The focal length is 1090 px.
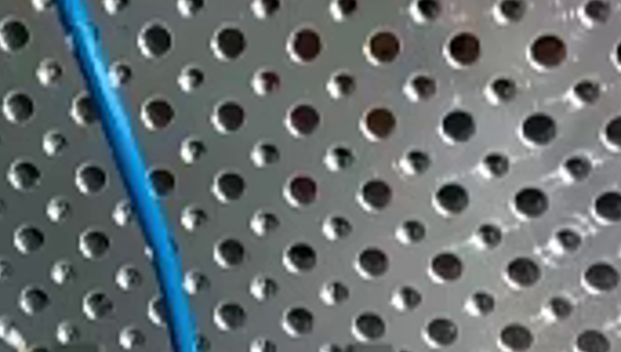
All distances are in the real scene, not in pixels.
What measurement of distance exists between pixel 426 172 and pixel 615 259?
5.5 centimetres

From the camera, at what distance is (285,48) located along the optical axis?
0.949 ft

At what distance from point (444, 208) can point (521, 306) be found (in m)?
0.035

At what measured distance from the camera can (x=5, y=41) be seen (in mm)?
298

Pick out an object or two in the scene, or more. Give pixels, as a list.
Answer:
- blue cable (96,81)

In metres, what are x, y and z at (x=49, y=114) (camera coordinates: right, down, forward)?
(-0.073, -0.017, 0.302)

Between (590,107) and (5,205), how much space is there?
0.163 metres

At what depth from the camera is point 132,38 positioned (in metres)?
0.293

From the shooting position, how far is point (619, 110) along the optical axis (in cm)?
28.6

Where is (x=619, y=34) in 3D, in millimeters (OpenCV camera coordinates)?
(75, -34, 280)

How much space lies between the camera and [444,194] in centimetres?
30.3

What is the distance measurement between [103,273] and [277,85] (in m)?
0.077

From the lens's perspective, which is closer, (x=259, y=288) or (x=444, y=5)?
(x=444, y=5)

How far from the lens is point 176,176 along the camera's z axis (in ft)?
0.997

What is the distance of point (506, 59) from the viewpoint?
0.935 feet

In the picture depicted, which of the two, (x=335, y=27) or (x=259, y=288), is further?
(x=259, y=288)

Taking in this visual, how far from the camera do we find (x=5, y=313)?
1.063 ft
